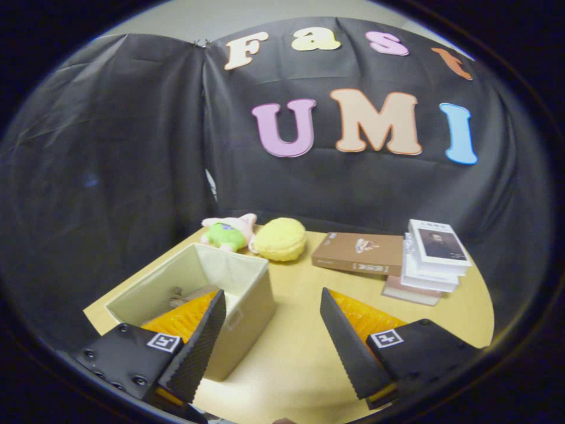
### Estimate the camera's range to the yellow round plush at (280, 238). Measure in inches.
22.0 in, roughly.

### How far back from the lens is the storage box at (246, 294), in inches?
10.7 in or so.

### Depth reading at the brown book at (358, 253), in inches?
I'd say 20.0 in.

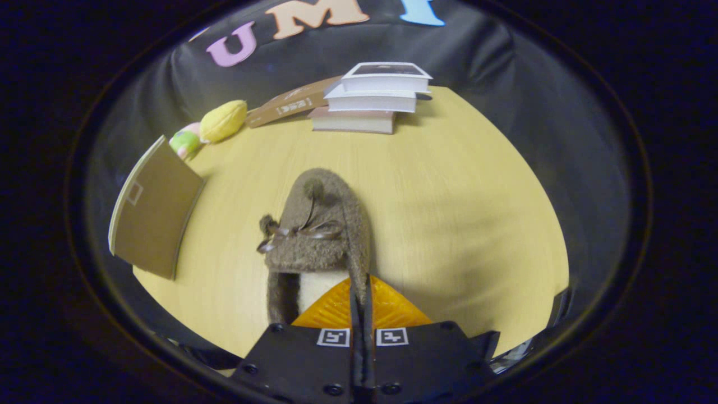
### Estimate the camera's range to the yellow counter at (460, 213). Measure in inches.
8.7 in, roughly.

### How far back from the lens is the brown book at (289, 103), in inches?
13.0 in or so.

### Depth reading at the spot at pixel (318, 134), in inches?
I'd say 13.1 in.

